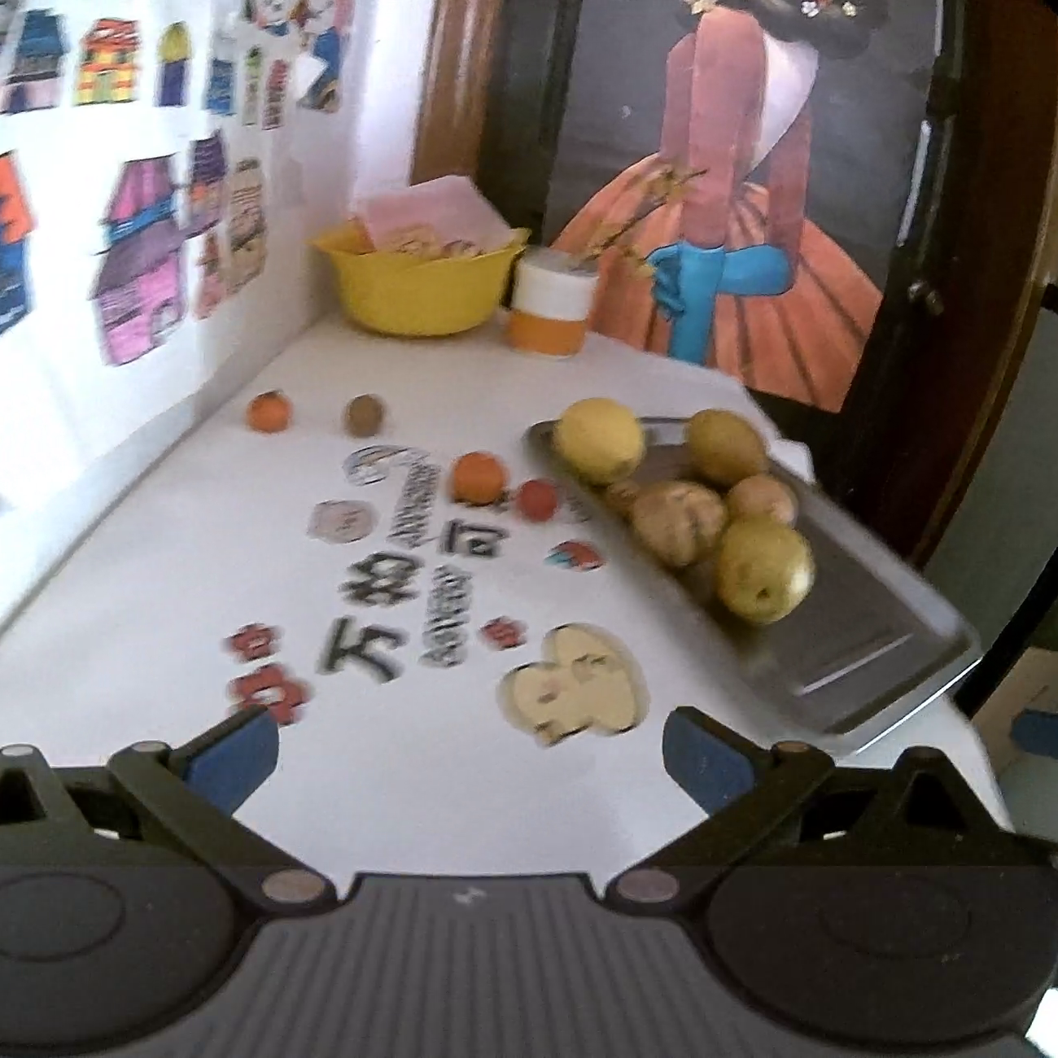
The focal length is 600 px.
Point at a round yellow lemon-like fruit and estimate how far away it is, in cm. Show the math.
Position in the image: (598, 440)
Opposite edges: (568, 406), (632, 470)
Apparent size = sqrt((632 - 568)**2 + (470 - 406)**2) = 91 px
Actual size ~ 5.7 cm
Distance = focal length * actual size / apparent size = 600 * 5.7 / 91 = 37.6 cm
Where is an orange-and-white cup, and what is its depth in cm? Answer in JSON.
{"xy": [552, 303], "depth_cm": 54.4}
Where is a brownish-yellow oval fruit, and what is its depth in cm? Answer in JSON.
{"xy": [727, 446], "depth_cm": 38.4}
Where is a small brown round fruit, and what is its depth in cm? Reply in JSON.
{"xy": [365, 416], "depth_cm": 38.8}
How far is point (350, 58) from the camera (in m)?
0.453
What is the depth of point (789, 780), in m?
0.086
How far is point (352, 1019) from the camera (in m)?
0.038
